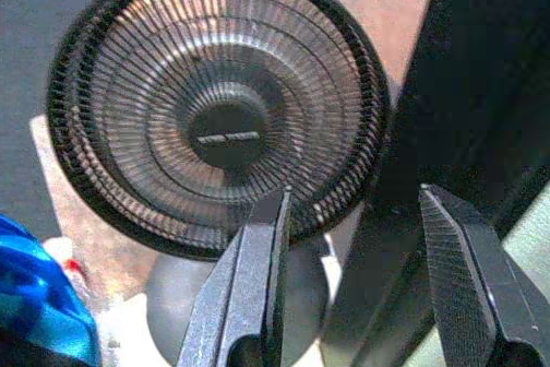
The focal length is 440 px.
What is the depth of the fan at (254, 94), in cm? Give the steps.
Physical size ≈ 33.7 cm
Edge pixels: (53, 143), (379, 64)
Size in pixels = √((379 - 53)² + (143 - 64)²) = 335 px
Distance = focal length · physical size / size in pixels = 440 · 33.7 / 335 = 44.3 cm
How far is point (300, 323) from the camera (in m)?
0.794
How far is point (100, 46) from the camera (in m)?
0.418
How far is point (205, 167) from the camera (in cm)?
49.1
